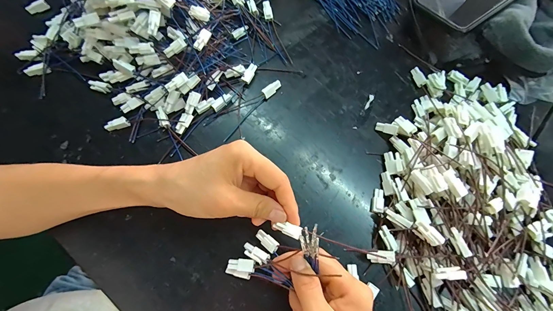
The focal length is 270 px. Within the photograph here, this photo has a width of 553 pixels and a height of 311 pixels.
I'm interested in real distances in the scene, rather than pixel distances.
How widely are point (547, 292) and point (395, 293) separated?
0.450 ft

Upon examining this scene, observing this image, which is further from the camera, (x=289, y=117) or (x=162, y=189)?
(x=289, y=117)

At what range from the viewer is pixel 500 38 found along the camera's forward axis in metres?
0.31

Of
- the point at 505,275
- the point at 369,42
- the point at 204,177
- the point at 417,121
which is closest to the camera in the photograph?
the point at 204,177

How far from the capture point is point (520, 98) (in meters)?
0.32

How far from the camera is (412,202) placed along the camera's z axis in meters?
0.26

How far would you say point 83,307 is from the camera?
13.09 inches

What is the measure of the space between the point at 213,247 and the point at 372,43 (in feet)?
1.03

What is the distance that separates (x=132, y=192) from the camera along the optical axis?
0.727 feet

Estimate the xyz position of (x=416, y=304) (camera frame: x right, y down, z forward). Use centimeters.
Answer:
(13.5, 14.3, 26.3)

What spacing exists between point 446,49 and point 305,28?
17.5 cm

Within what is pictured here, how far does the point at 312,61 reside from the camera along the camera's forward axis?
1.128 ft

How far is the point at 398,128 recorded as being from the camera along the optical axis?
0.978 feet

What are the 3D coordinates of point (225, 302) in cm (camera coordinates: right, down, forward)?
(-4.8, 14.0, 25.9)

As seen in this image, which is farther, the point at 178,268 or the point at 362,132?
the point at 362,132

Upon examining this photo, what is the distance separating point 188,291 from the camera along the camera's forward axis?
26.2 cm

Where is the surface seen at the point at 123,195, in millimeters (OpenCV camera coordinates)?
(-127, 33, 225)

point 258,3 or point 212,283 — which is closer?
point 212,283

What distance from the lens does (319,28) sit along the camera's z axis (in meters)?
0.36

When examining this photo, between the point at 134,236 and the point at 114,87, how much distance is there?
175mm

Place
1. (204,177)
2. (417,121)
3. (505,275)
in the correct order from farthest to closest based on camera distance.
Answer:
(417,121), (505,275), (204,177)

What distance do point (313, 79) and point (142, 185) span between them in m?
0.23

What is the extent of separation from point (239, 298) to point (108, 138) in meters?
0.23
